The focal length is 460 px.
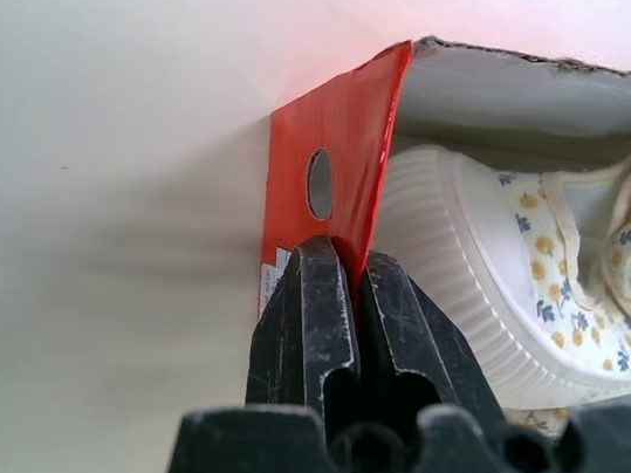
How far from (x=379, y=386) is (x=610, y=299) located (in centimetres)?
13.9

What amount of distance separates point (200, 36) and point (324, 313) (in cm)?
10.5

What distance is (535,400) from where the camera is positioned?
0.14 meters

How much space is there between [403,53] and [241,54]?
82 millimetres

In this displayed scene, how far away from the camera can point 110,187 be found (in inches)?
5.22

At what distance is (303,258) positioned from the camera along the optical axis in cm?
8.1

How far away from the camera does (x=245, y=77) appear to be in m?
0.14

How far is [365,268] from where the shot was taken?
3.12 inches

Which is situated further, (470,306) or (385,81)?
(470,306)

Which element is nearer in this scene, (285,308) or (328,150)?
(285,308)

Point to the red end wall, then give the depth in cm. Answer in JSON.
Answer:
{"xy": [331, 131], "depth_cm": 10.0}

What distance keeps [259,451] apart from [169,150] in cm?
10.8

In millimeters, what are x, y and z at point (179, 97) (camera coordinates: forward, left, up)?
(137, 40, 41)

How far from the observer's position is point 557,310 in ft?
0.49

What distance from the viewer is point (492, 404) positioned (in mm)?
61

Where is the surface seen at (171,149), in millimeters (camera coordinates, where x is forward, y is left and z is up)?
(138, 43, 26)

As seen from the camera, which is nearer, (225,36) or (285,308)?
(285,308)

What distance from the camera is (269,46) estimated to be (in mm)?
145
